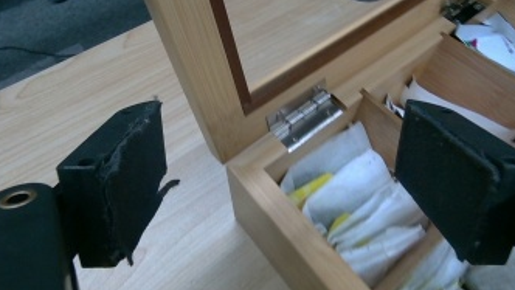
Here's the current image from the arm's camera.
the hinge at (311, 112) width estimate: 1.9 cm
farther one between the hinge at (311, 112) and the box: the box
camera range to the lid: 28.5 cm
